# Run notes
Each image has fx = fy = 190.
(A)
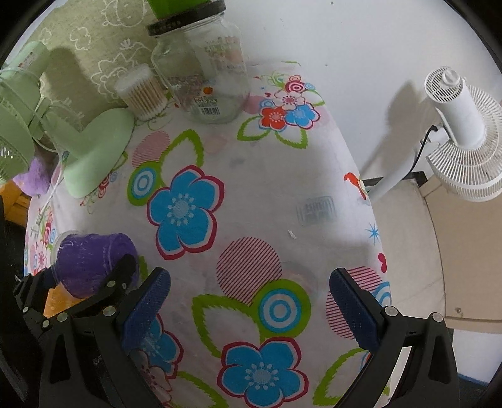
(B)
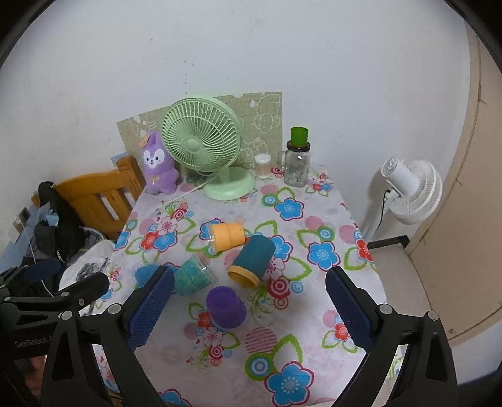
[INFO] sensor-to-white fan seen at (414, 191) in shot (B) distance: 55 centimetres
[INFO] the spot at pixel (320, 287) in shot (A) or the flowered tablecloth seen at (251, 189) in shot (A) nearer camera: The spot at pixel (320, 287) in shot (A)
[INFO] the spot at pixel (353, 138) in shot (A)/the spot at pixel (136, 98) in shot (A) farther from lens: The spot at pixel (353, 138) in shot (A)
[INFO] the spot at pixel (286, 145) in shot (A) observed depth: 19 centimetres
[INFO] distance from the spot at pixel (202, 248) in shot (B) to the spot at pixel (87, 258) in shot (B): 58 centimetres
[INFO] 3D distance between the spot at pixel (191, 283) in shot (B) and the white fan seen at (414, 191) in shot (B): 82 centimetres
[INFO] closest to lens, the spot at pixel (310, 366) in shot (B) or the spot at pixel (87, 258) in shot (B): The spot at pixel (310, 366) in shot (B)
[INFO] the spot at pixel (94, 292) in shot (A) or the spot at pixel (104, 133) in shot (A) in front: The spot at pixel (94, 292) in shot (A)
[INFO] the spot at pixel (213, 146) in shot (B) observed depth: 42 centimetres
